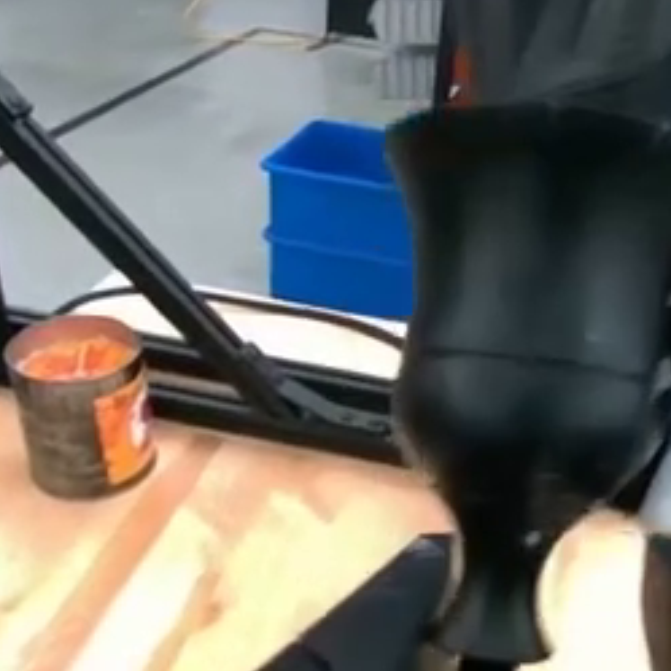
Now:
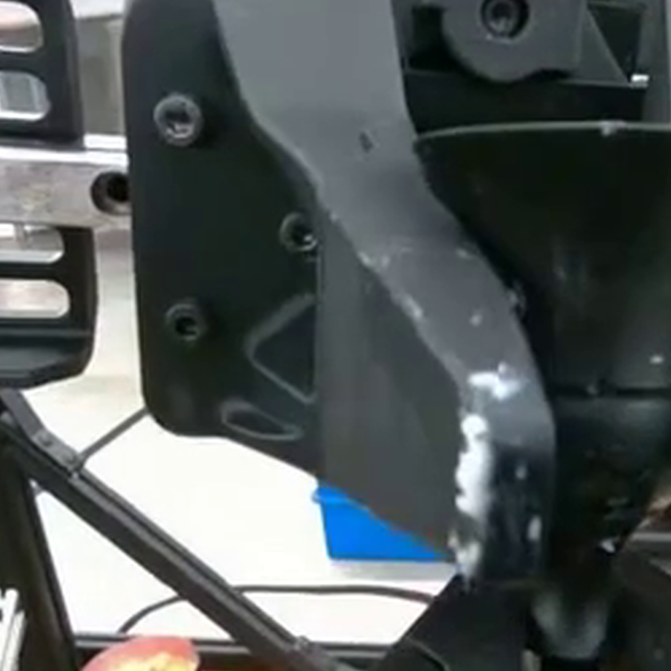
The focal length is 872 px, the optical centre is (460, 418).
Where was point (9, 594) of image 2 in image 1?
out of view
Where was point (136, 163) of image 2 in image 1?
out of view
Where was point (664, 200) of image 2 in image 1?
moved
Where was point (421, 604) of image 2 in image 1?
[375, 339]
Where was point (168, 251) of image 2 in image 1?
moved
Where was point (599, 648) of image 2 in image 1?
on the gripper
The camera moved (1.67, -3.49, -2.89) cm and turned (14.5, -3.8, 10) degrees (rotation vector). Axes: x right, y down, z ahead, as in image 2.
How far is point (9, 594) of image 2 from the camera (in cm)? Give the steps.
Same point in image 1: out of view, so can't triangulate
Estimated depth ≈ 62.1 cm
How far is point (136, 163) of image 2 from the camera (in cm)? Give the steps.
Same point in image 1: out of view, so can't triangulate
Estimated depth ≈ 10.4 cm
